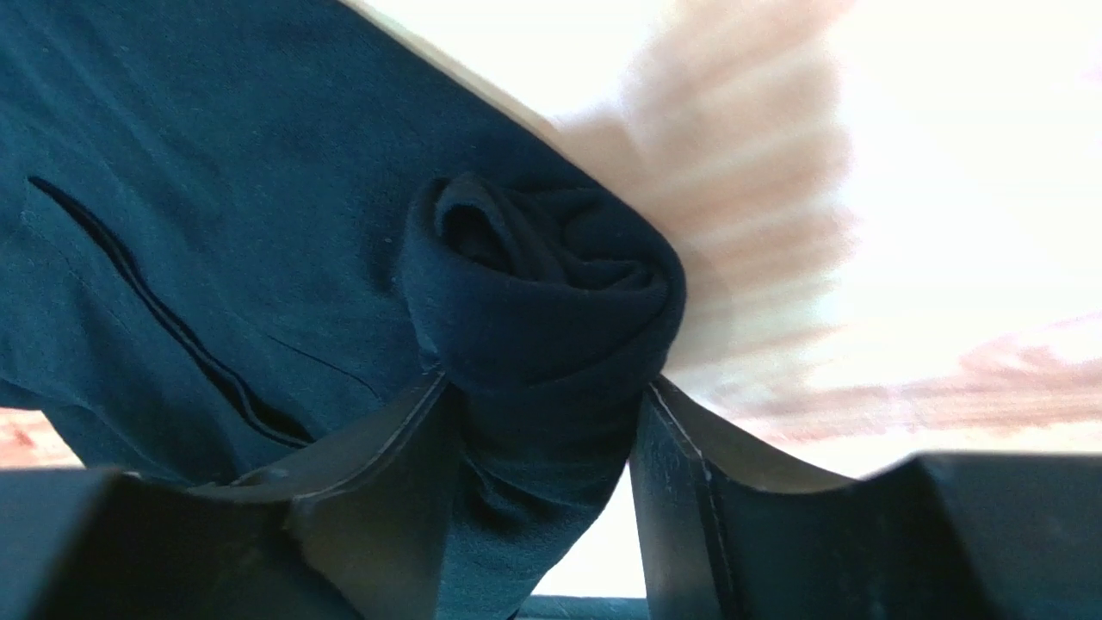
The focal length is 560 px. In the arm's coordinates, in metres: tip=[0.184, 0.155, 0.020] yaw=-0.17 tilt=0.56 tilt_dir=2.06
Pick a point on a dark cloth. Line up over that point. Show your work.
Dark cloth: pixel (296, 231)
Spot straight below the gripper: (541, 371)
Offset right in the image ≈ -0.077 m
Offset up in the image ≈ 0.031 m
Image right, in the arm's axes = (cos(yaw), sin(yaw)) = (cos(-0.17), sin(-0.17)) = (0.986, -0.169)
Image up, in the arm's axes = (-sin(yaw), cos(yaw)) = (0.169, 0.986)
Move = offset right · image right + offset up · image up = -0.077 · (0.986, -0.169) + 0.031 · (0.169, 0.986) = (-0.071, 0.044) m
Target = tip + move = (0.184, 0.155) + (-0.071, 0.044) = (0.113, 0.199) m
Distance to move = √((-0.071)² + 0.044²) = 0.084 m
Lined up before moving (within 0.02 m)? 0.084 ≥ 0.02, so no
